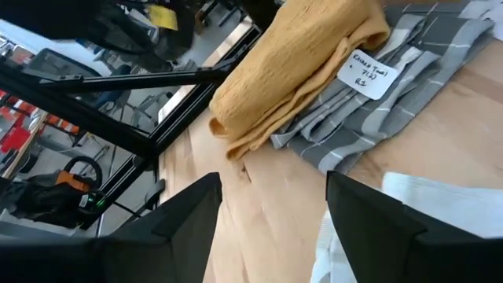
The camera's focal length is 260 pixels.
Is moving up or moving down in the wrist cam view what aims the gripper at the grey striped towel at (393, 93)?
up

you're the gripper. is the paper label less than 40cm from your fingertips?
yes

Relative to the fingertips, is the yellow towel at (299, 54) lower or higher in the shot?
higher

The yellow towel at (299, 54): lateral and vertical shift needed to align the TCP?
right 4.2cm, up 4.7cm

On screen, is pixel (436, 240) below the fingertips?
yes

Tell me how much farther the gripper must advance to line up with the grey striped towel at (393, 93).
~14.0cm

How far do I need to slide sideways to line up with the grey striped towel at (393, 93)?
right 12.1cm

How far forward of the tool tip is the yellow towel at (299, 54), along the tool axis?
~19.8cm

